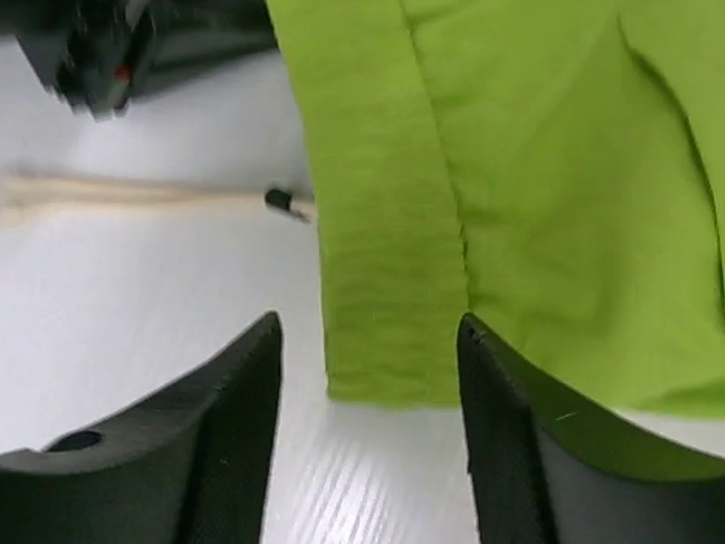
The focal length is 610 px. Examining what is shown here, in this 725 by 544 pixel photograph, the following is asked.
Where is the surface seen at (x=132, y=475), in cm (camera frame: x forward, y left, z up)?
(6.2, 2.4, -2.1)

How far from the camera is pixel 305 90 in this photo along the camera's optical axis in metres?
0.26

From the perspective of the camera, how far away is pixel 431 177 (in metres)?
0.23

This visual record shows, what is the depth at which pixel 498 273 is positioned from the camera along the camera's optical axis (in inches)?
9.05

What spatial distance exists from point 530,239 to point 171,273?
163mm

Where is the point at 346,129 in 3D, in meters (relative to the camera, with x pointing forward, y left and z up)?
(0.244, 0.006, 0.057)

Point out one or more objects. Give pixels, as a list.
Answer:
- pale cream drawstring cord (130, 199)

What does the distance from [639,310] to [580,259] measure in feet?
0.09

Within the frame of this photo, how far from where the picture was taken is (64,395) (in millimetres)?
274

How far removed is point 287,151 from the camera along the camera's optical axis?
0.895 ft

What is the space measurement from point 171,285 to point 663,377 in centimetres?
21.3

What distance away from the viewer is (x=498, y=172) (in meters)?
0.23

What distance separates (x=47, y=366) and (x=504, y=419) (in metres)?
0.25

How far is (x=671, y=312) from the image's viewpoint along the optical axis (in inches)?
8.56

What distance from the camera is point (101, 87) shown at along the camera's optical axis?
0.22 metres

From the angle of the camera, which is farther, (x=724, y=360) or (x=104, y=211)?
(x=104, y=211)
